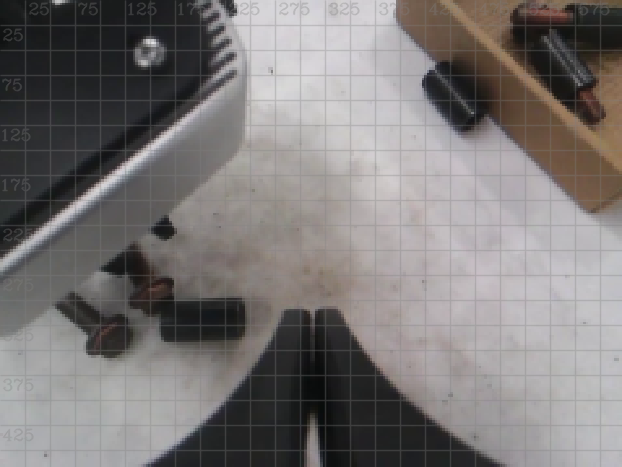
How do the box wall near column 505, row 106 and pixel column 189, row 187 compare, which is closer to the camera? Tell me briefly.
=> It looks like pixel column 189, row 187 is nearer.
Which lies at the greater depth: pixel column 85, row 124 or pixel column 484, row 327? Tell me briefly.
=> My answer is pixel column 484, row 327.
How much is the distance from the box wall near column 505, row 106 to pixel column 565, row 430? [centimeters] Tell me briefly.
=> Around 14.6 cm.
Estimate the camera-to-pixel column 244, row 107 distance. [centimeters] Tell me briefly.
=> The depth is 9.4 cm.
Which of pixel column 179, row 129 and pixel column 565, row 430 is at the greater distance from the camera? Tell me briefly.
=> The farther one is pixel column 565, row 430.
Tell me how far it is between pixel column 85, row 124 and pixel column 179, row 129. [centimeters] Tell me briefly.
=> Straight line: 1.4 cm.
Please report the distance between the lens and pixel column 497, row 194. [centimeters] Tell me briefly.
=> Roughly 23.7 cm from the viewpoint.
